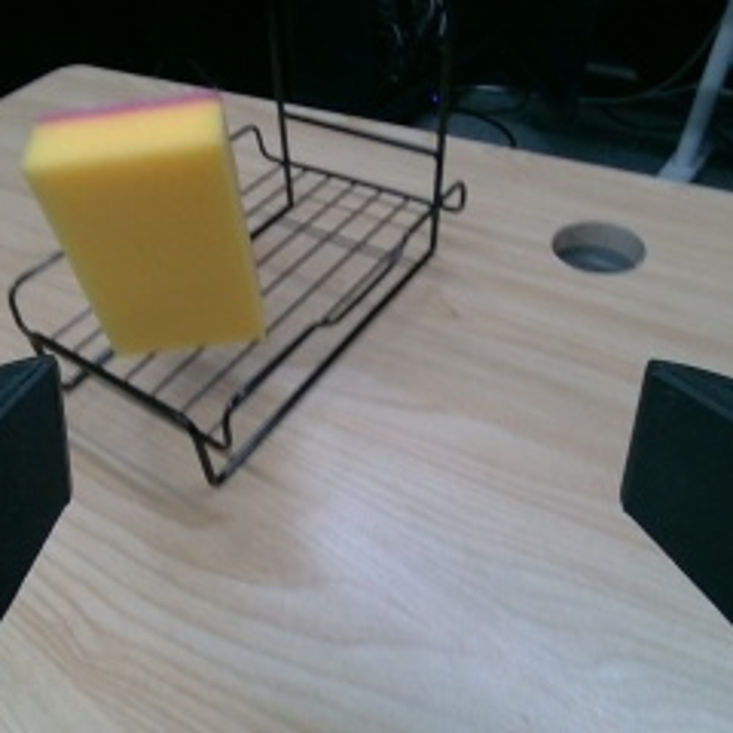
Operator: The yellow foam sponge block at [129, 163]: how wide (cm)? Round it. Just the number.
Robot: 7
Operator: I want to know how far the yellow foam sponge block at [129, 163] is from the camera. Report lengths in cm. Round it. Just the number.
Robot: 22
